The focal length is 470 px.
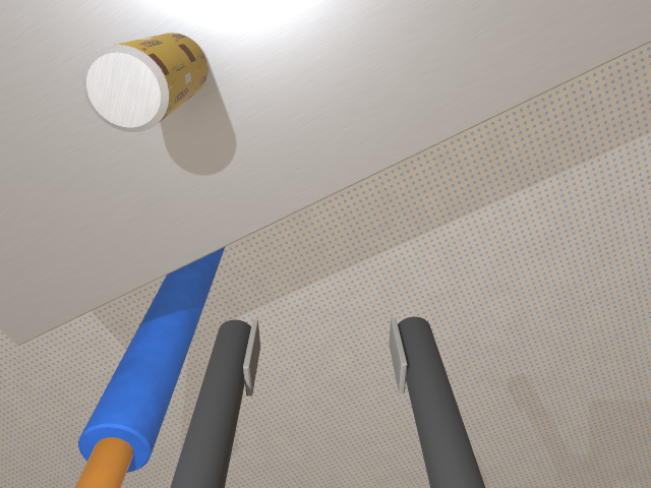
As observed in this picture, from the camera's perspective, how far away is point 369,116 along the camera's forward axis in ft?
1.44

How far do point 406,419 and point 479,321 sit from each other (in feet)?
1.47

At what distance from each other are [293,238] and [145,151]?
855 millimetres

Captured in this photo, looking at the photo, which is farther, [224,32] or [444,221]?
[444,221]

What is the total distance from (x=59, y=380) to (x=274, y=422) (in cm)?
69.8

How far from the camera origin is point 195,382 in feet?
4.99

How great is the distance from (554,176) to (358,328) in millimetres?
690

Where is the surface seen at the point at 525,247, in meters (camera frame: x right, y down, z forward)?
(0.558, 0.010, 1.327)

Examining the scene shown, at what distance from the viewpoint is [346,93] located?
42.8 centimetres

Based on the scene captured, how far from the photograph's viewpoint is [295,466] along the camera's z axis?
171.1 cm

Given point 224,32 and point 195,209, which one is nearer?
point 224,32

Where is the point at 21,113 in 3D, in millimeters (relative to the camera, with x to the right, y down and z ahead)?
(-274, -118, 429)

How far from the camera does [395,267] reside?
1347 mm

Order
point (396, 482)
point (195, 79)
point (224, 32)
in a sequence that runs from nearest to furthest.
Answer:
point (195, 79), point (224, 32), point (396, 482)

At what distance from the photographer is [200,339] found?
144.3 cm

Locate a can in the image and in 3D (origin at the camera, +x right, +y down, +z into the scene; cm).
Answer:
(143,79), at (-11.2, -10.1, 29.2)

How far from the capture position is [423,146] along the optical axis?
0.45 m

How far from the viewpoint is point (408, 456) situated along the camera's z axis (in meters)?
1.70
